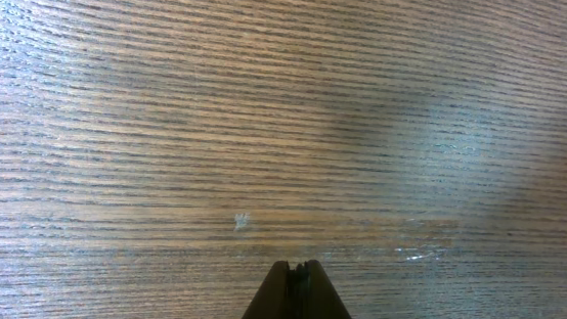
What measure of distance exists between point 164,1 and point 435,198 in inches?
4.58

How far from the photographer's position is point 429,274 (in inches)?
5.43

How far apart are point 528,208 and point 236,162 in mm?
127

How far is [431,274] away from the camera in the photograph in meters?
0.138

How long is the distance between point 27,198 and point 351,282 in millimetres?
115

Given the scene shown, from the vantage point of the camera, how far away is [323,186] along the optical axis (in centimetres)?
11.9

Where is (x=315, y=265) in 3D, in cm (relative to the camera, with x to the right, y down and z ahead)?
(0.8, 2.8, 8.6)

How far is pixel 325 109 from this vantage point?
11.2 cm

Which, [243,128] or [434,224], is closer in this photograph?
[243,128]

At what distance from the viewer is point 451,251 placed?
13.7 cm

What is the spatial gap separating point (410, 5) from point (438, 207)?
76mm

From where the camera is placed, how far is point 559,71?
123 mm

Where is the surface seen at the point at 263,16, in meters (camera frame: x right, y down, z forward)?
(-0.006, -0.043, 0.101)

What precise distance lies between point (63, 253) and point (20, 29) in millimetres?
67

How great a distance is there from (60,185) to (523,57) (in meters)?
0.165

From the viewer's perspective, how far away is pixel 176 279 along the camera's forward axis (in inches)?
4.66

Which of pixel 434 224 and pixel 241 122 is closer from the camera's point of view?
pixel 241 122

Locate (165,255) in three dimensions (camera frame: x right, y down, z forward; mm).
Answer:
(-40, 33, 115)

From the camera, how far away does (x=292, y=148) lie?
0.372 ft

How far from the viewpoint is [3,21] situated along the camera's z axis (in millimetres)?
90

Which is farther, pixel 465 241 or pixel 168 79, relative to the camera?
pixel 465 241
